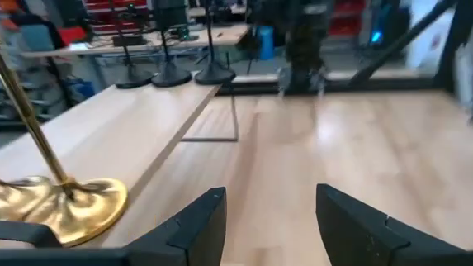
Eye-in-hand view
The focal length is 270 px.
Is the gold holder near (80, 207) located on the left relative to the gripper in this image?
yes

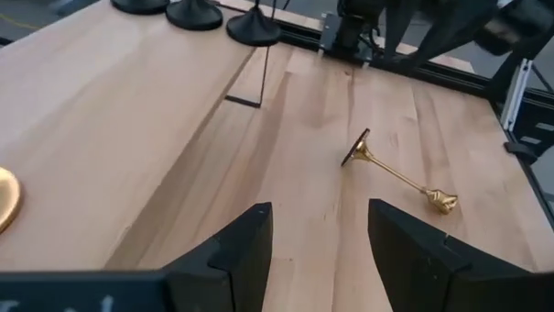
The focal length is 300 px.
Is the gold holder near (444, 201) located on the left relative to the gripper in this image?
no

